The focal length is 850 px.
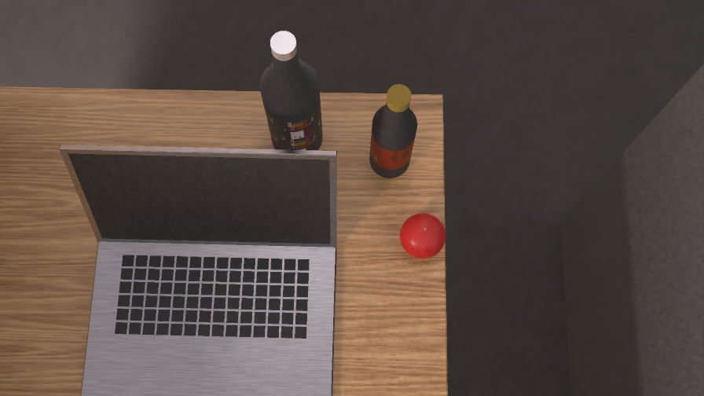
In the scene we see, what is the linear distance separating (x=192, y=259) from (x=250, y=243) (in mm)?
83

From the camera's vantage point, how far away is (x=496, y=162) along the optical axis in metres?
2.04

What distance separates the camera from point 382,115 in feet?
3.58

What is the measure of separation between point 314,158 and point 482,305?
1.00 metres

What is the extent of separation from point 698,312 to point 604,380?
0.47m

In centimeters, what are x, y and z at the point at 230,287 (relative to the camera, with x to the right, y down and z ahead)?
(-16.9, 12.6, 118.5)

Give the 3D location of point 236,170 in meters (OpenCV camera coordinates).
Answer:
(-0.144, -0.034, 1.064)

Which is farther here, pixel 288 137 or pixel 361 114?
pixel 361 114

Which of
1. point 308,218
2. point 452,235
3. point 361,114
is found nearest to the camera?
point 308,218

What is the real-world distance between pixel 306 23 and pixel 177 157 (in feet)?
3.82

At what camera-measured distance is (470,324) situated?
1.92m

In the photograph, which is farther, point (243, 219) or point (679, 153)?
point (679, 153)

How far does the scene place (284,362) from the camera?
1.16 metres

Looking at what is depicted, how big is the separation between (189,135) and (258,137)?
103mm

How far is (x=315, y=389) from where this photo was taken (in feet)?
3.76

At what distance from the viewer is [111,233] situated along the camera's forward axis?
1.19 meters

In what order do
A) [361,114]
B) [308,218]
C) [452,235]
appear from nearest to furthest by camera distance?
[308,218] → [361,114] → [452,235]

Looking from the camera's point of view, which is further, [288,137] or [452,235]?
[452,235]

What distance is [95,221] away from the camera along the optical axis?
116.4 cm

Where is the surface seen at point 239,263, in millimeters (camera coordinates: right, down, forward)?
(-159, 92, 1195)

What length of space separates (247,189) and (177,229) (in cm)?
14.3

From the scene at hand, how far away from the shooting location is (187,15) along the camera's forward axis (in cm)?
214.3

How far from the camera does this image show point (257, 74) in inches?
82.57
